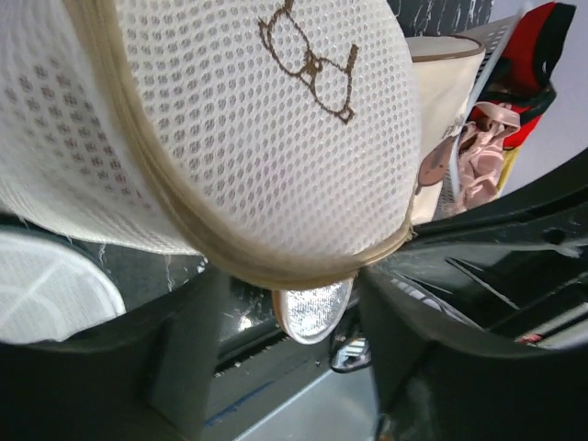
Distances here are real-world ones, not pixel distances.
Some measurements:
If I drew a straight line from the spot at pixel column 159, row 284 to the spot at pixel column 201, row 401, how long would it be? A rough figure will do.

Roughly 20 cm.

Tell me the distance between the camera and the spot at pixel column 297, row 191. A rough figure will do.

Maybe 12 cm.

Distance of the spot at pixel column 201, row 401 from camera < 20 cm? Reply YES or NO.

YES

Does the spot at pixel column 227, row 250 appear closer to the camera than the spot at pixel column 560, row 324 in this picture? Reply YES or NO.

YES

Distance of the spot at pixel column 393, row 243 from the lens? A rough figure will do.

Depth: 16 cm.

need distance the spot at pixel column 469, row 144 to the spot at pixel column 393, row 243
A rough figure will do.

They're about 41 cm apart.

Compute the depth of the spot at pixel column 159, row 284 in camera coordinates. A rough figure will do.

It's roughly 30 cm from the lens.

